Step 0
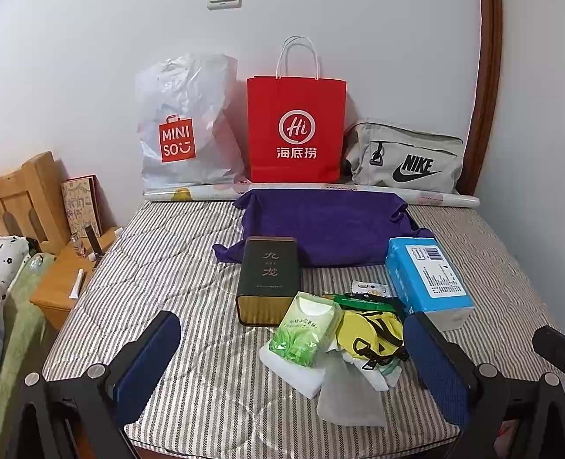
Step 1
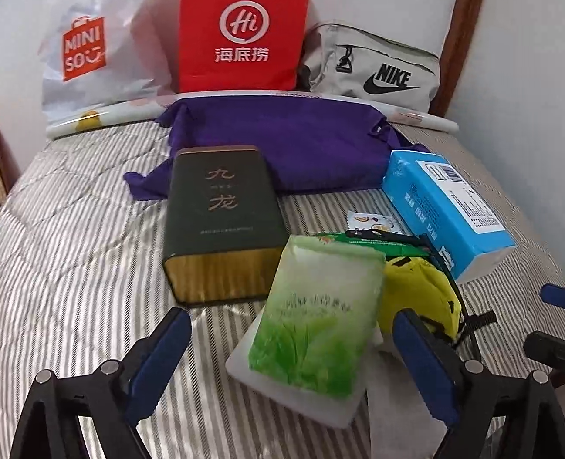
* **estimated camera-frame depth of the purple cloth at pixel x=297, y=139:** 365 mm
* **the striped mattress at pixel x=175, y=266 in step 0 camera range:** 434 mm
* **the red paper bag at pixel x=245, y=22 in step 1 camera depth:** 361 mm
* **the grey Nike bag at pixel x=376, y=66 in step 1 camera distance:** 446 mm
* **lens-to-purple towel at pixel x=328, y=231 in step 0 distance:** 515 mm
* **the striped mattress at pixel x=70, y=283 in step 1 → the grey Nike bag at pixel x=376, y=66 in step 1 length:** 596 mm
